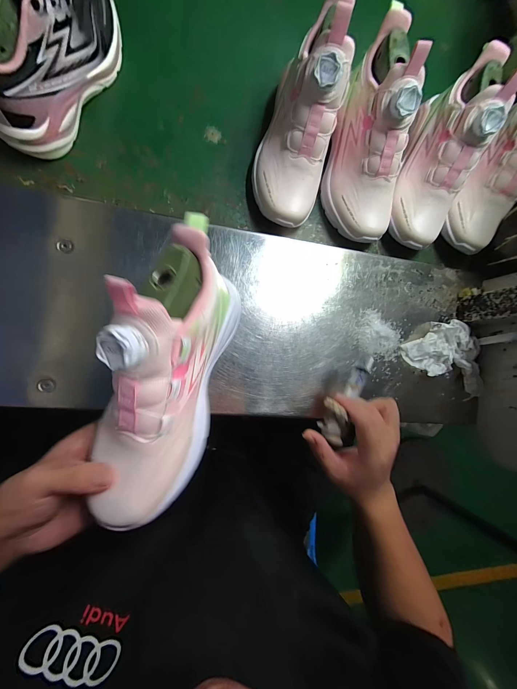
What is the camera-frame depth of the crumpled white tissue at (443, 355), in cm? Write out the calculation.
Opposite edges: (399, 351), (478, 351)
Real span across the line of sight ≈ 11.6 cm
Span in pixels = 478 − 399 = 79 px
Focal length ≈ 260 px
Distance from the camera = focal length × real span / span in pixels = 260 × 11.6 / 79 = 38.2 cm
